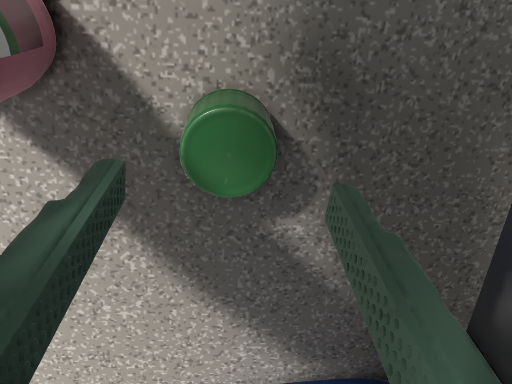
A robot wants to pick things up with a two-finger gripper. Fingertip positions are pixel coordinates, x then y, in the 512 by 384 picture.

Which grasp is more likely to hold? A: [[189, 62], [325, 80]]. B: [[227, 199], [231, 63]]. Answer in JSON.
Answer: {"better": "B", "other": "slips"}

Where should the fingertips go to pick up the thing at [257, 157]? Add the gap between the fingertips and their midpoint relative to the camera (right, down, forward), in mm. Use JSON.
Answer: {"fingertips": [[164, 133], [293, 139]], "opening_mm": 70, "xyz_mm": [-14, -30, 229]}

